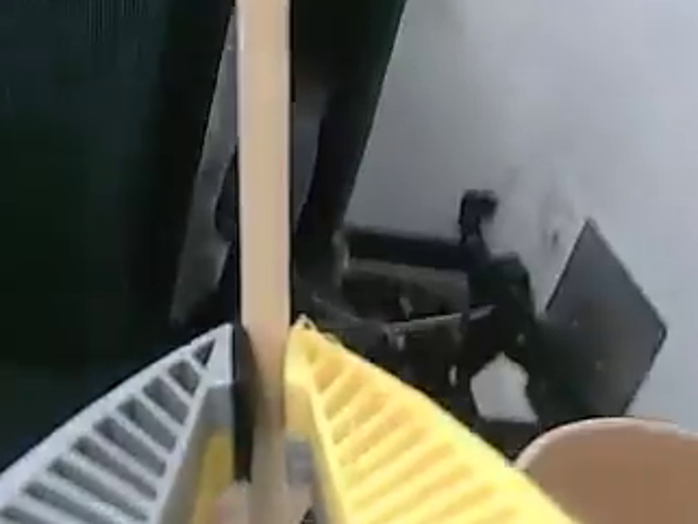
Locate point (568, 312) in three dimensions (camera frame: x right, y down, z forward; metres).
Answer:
(0.292, 0.065, 1.340)

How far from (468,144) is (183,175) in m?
0.97

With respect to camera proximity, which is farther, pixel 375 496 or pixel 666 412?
pixel 666 412

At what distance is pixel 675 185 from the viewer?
1157 millimetres

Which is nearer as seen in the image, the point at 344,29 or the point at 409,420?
the point at 409,420

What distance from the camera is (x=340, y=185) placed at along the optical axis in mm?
1577

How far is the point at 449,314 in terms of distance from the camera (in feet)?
4.89

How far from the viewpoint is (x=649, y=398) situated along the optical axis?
1169 millimetres

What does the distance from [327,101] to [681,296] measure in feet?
2.12

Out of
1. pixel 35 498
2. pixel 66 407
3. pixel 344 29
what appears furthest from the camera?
pixel 344 29

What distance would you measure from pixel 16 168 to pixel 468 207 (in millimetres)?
1037

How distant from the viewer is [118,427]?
0.11 m

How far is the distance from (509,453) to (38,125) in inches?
12.87

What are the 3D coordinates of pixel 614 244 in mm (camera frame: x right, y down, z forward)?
(334, -23, 1263)

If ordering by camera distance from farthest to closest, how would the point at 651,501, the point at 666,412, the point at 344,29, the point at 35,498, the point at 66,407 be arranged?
the point at 344,29
the point at 666,412
the point at 66,407
the point at 651,501
the point at 35,498

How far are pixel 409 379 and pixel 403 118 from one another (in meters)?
0.41

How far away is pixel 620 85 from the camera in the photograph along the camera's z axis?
1276 millimetres

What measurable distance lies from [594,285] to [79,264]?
80.5cm

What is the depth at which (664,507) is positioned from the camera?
0.24m

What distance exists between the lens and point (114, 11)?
0.53m

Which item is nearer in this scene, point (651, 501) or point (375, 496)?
point (375, 496)

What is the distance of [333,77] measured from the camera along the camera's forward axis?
1.51 meters

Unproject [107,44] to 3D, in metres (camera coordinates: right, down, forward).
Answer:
(-0.135, -0.122, 0.541)
